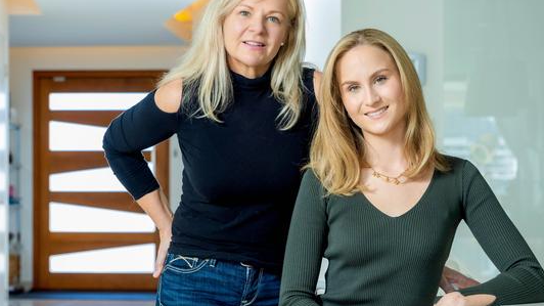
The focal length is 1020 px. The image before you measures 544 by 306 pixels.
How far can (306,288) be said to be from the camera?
1.70 meters

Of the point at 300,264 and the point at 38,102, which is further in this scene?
the point at 38,102

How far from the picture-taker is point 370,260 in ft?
5.55

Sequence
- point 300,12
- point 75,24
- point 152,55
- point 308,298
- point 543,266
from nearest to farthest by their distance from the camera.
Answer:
1. point 308,298
2. point 300,12
3. point 543,266
4. point 75,24
5. point 152,55

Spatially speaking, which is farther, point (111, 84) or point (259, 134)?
point (111, 84)

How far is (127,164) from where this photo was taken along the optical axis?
227 cm

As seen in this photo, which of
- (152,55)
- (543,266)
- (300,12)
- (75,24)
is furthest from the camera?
(152,55)

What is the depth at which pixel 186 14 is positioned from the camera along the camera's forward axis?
337 inches

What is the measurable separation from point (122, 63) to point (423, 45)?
6.84m

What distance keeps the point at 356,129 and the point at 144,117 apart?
18.7 inches

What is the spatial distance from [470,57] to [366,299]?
113 inches

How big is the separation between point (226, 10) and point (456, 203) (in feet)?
1.88

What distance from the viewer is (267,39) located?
193 centimetres

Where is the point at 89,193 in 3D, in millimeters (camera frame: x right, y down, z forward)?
(-1945, 436, 10970)

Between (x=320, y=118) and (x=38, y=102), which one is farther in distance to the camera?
(x=38, y=102)

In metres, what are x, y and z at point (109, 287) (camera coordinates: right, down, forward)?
(-1.70, 1.40, 10.77)

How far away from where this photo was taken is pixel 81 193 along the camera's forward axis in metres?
11.0

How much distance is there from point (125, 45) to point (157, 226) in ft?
27.2

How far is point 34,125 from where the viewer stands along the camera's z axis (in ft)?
35.9

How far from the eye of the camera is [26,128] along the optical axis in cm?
1088

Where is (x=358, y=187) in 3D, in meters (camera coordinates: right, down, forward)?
(0.15, 0.06, 1.73)

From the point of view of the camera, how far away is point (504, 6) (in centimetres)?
440

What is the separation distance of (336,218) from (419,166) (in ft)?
0.55
